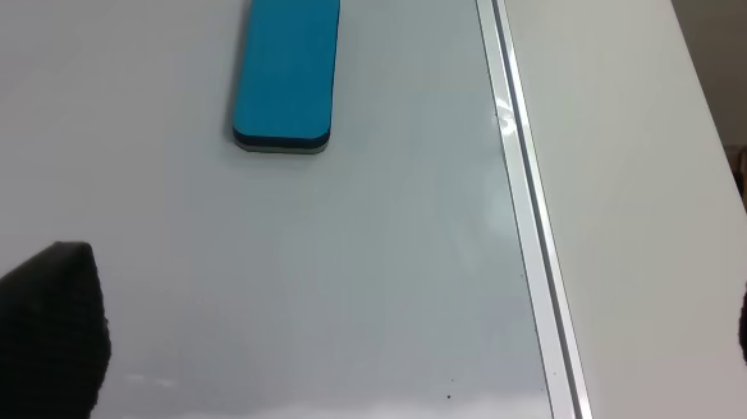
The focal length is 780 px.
Prompt: How far forward must the end effector still travel before its fingertips draw even with the eraser near (x=287, y=65)? Tell me briefly.
Response: 320 millimetres.

Prompt: Left or right of the claw is the eraser near (x=287, y=65)? Tell me briefly.
Response: Left, as far as I can tell.

